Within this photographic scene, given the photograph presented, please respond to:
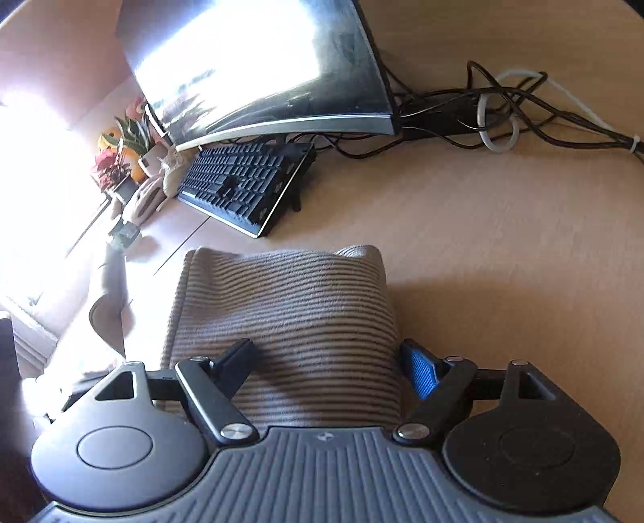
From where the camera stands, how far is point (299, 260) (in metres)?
0.161

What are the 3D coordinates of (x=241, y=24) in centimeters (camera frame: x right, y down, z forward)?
(-8.3, -24.1, 20.2)

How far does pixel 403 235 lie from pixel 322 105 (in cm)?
13.5

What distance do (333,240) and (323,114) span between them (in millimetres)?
121

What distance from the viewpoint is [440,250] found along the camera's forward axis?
0.737ft

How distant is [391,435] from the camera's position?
59mm

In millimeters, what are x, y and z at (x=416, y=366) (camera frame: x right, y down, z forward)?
(35, 35, 113)

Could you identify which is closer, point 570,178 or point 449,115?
point 570,178

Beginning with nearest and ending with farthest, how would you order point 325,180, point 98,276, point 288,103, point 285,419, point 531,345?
point 285,419
point 531,345
point 288,103
point 325,180
point 98,276

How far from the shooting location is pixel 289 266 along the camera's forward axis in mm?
161

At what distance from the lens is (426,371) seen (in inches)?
4.07

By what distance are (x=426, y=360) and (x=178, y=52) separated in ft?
1.614

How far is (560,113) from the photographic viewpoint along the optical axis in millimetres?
201

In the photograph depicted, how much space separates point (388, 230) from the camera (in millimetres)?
264

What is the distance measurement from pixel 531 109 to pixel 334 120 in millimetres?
233

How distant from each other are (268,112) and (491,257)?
0.275 metres

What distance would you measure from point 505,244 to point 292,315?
0.166 m

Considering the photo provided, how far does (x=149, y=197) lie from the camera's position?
0.712 meters

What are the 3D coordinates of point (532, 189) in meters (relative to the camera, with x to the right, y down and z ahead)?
(0.179, -0.077, 0.212)

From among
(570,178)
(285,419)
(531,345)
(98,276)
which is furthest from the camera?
(98,276)

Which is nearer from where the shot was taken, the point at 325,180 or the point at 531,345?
the point at 531,345

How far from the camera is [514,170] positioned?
235 mm

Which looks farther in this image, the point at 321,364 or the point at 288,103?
the point at 288,103
